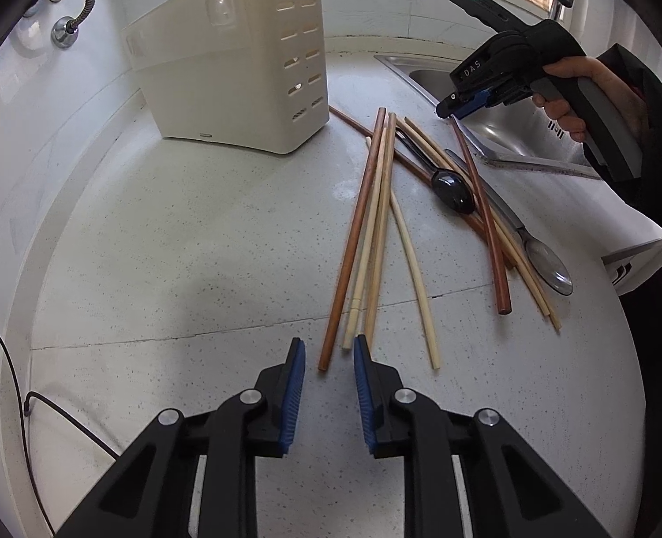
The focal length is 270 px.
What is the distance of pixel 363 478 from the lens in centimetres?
9.8

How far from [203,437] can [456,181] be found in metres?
0.203

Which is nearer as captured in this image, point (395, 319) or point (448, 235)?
point (395, 319)

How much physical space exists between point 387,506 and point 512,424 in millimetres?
78

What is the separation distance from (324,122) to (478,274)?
0.189 m

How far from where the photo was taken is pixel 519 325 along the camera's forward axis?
0.432 ft

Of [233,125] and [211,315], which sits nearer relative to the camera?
[211,315]

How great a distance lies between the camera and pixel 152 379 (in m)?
0.124

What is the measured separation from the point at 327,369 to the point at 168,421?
82mm

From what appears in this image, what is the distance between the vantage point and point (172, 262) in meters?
0.166

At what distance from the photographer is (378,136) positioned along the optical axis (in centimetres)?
21.2

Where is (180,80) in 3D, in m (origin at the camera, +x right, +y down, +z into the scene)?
(-0.137, -0.175, 0.174)

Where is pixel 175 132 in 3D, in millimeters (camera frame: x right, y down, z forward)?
(-178, -160, 247)

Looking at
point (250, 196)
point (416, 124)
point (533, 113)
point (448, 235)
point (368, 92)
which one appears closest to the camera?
point (448, 235)

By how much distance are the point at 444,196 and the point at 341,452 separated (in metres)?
0.168

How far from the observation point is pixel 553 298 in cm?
13.8

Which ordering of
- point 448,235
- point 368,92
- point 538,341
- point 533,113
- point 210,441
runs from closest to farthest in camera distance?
point 210,441
point 538,341
point 448,235
point 368,92
point 533,113

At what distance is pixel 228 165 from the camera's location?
0.714 ft

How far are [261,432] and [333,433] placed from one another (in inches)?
2.30

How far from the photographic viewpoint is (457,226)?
0.171 m

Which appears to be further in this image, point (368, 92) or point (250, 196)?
point (368, 92)

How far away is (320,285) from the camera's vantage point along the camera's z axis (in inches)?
5.98

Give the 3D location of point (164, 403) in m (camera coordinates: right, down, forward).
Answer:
(-0.094, 0.074, 0.117)
